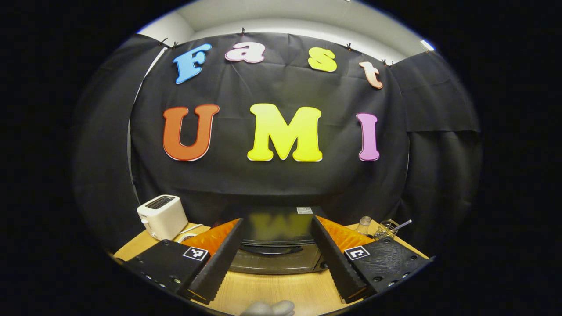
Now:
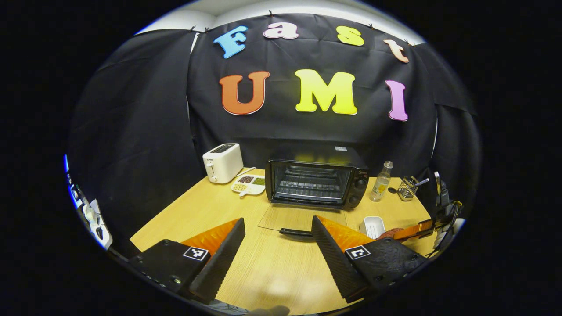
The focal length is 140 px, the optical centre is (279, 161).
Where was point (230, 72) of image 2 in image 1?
[177, 103]
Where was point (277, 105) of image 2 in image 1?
[225, 151]
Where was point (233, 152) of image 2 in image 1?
[171, 208]
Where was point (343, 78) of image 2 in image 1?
[307, 115]
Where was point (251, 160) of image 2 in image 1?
[197, 215]
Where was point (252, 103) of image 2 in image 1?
[195, 147]
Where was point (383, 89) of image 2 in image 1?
[353, 126]
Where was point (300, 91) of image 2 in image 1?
[254, 134]
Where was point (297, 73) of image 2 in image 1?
[252, 108]
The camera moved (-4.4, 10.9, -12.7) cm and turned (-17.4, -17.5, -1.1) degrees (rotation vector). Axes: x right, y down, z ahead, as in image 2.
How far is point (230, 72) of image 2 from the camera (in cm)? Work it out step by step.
Match in image 1: (177, 103)
Lens distortion: too large to triangulate
Estimated depth ≈ 61.9 cm
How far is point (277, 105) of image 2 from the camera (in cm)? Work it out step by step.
Match in image 1: (225, 151)
Lens distortion: too large to triangulate
Estimated depth ≈ 67.8 cm
